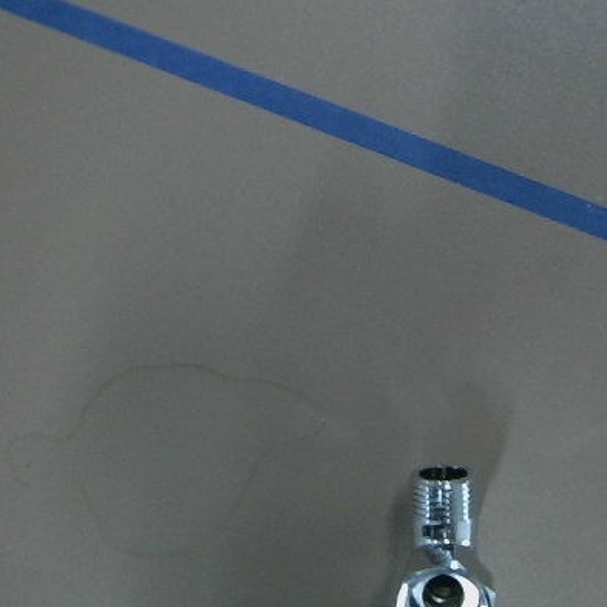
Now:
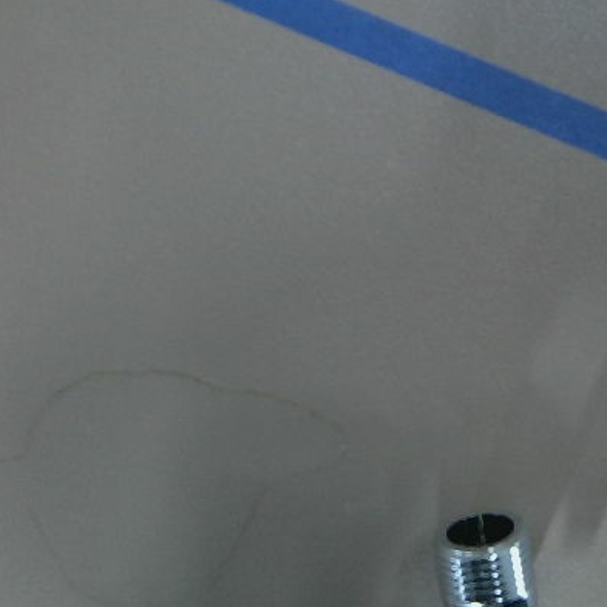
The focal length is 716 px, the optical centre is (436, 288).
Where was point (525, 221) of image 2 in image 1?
[453, 247]
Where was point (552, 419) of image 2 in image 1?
[477, 394]
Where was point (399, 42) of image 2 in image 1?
[360, 123]
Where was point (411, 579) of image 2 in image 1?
[375, 525]
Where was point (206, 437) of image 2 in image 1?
[217, 416]
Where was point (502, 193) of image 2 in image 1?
[436, 228]
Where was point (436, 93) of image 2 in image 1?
[387, 158]
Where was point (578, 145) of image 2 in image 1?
[488, 193]
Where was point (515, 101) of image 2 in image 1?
[442, 163]
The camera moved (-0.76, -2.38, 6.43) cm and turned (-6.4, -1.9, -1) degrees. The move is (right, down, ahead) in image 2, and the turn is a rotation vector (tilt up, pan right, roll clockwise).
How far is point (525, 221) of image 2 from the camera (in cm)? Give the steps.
Same point in image 1: (453, 247)
Lens distortion: small
Without the rotation = (453, 247) rotated by (6.4, 1.9, 1) degrees = (479, 166)
Parallax in y = 166 − 221 = -55 px
Pixels from centre = 166 − 288 = -122 px
Depth = (focal length × move down − pixels from centre × move ahead) ÷ parallax = (716 × (-2.38) − (-122) × 6.43) ÷ (-55) = (-1704.08 − (-784.46)) ÷ (-55) = -919.62 ÷ (-55) = 16.7 cm
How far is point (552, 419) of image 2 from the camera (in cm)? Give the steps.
Same point in image 1: (477, 394)
Lens distortion: small
Without the rotation = (477, 394) rotated by (6.4, 1.9, 1) degrees = (499, 314)
Parallax in y = 314 − 419 = -105 px
Pixels from centre = 314 − 288 = 26 px
Depth = (focal length × move down − pixels from centre × move ahead) ÷ parallax = (716 × (-2.38) − 26 × 6.43) ÷ (-105) = (-1704.08 − 167.18) ÷ (-105) = -1871.26 ÷ (-105) = 17.8 cm
